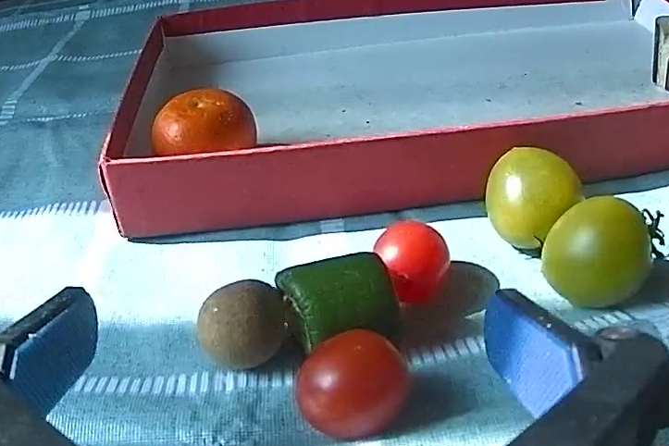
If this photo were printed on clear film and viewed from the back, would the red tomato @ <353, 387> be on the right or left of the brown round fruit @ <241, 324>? Left.
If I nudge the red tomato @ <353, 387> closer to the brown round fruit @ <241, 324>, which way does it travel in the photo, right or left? Left.
